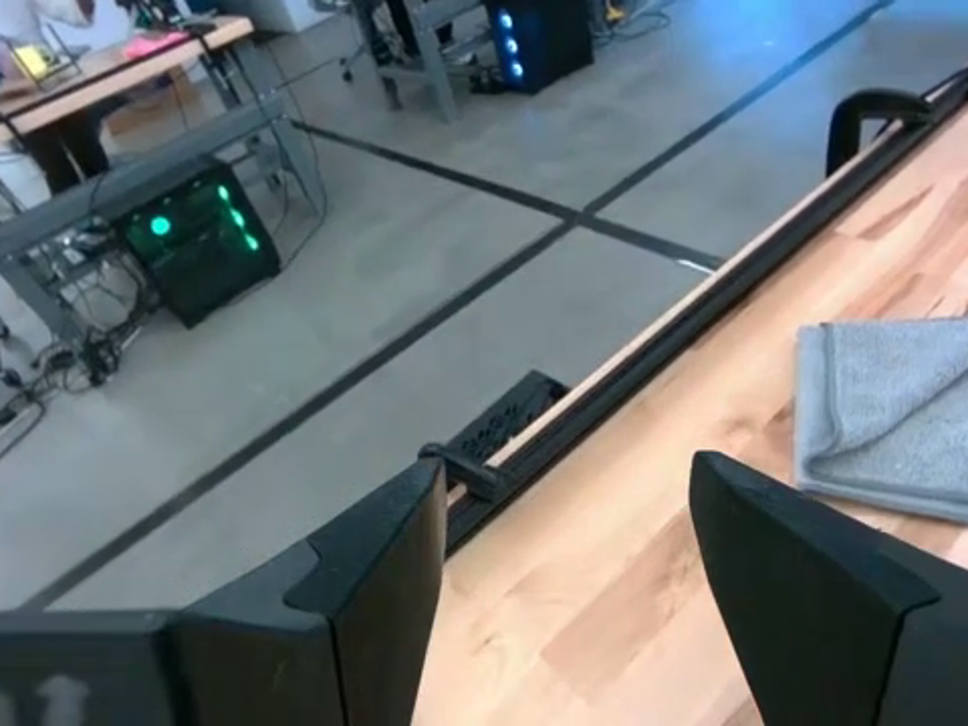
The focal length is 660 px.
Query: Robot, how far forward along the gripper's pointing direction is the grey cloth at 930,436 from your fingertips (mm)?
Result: 276
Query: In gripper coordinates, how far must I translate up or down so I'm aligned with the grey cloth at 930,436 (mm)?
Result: down 125
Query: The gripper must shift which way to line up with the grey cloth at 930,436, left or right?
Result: right
